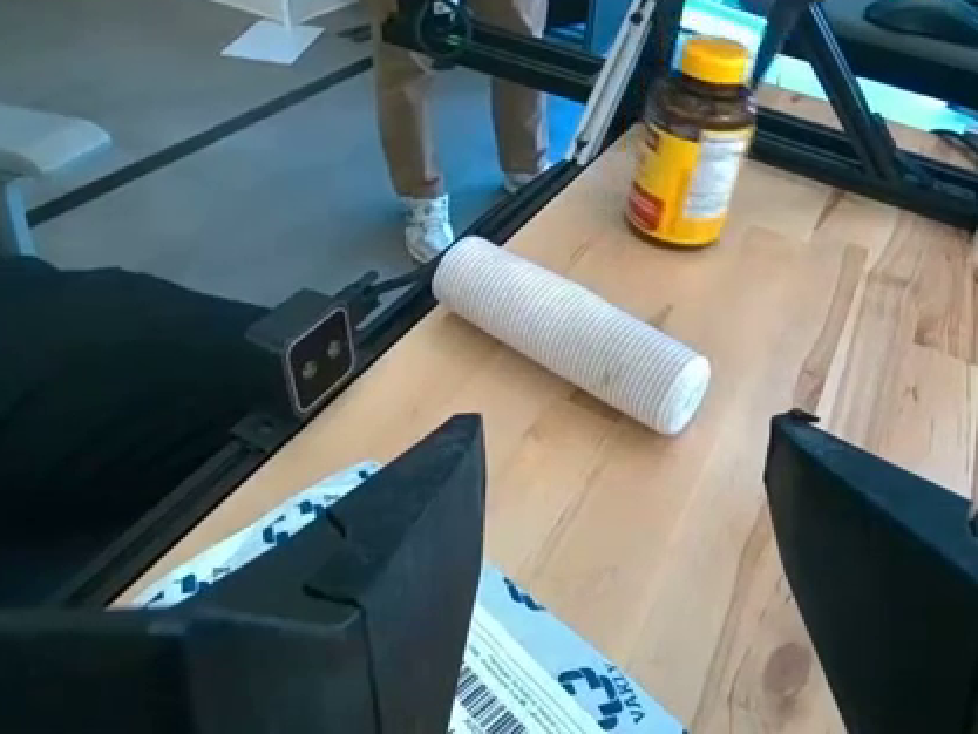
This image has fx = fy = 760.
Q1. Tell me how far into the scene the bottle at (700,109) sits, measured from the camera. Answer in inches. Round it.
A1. 19

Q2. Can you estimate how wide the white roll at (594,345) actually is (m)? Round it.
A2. 0.05

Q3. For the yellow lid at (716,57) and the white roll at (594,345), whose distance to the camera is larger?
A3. yellow lid

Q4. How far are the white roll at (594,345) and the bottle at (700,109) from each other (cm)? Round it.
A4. 18

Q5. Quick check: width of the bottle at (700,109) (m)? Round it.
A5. 0.07

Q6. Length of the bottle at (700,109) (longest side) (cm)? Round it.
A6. 14

